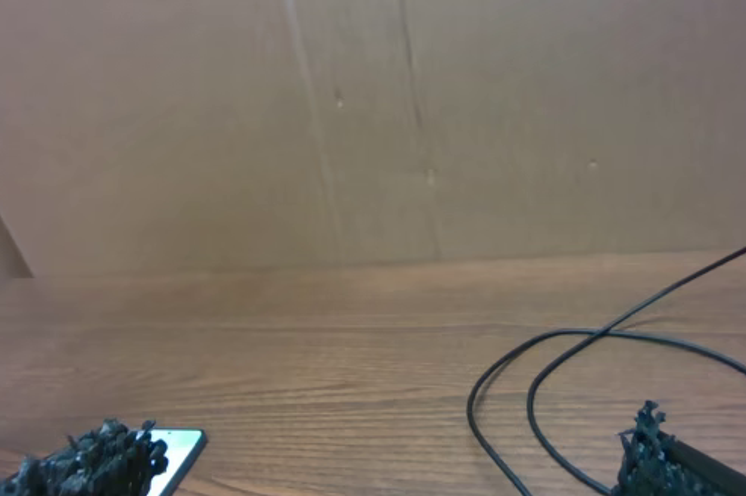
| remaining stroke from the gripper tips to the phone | 9.9 inches |
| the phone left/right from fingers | left by 7.0 inches |
